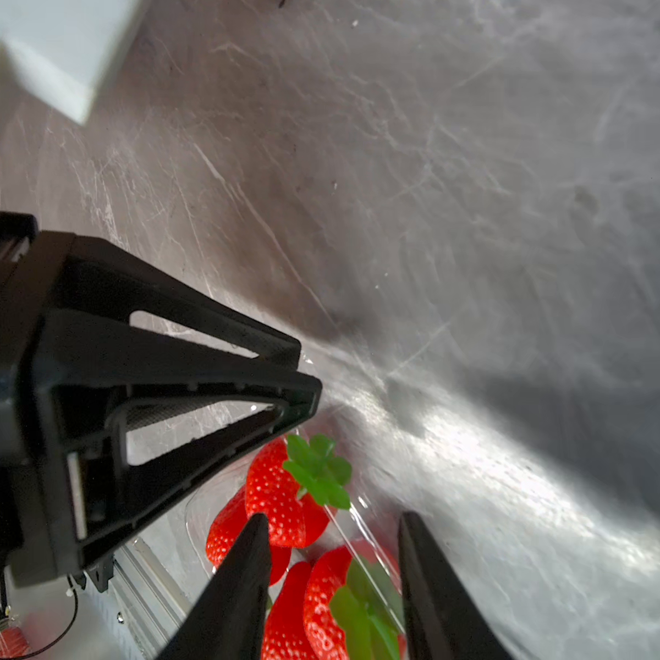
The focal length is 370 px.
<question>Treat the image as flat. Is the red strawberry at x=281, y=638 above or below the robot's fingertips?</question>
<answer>below</answer>
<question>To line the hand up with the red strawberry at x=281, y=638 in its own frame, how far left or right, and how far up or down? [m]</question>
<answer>0.021 meters to the left and 0.079 meters down</answer>
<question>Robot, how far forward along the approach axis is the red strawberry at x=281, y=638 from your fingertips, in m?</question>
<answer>0.015 meters</answer>
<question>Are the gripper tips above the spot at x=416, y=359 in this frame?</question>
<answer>no</answer>
